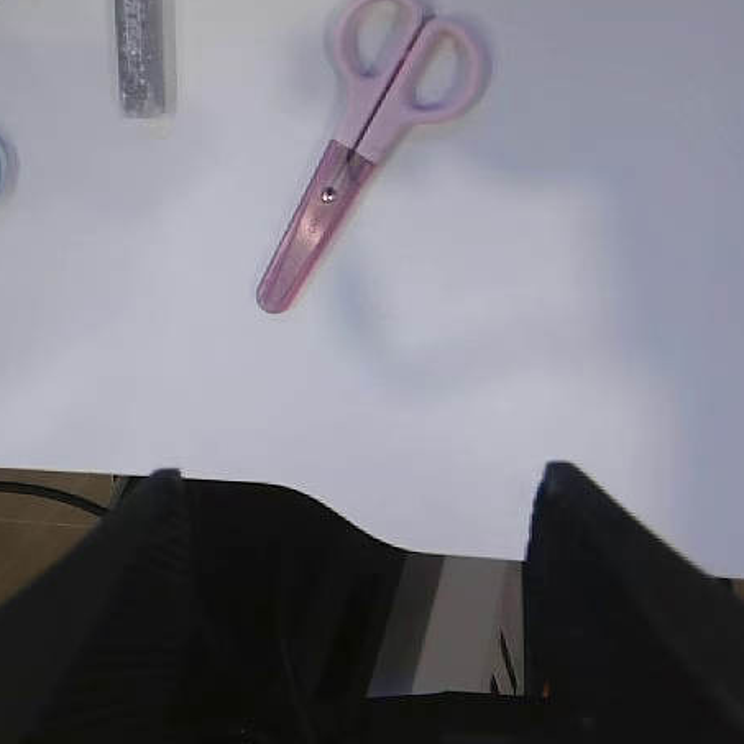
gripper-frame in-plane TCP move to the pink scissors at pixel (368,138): 0.8cm to the right, 1.4cm up
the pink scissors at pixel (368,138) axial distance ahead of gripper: 18.3cm
